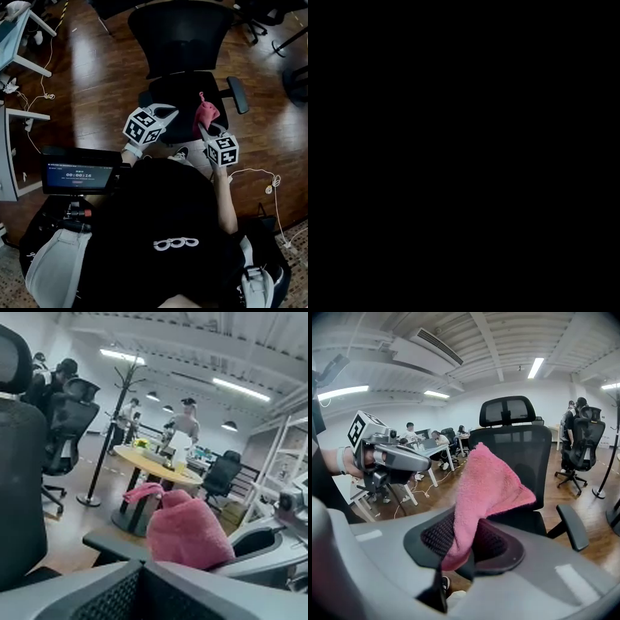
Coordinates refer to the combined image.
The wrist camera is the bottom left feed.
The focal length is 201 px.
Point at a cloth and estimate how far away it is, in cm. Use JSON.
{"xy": [183, 531], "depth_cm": 18.1}
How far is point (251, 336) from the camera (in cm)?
252.6
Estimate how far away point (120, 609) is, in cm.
8.6
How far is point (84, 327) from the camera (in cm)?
367.7
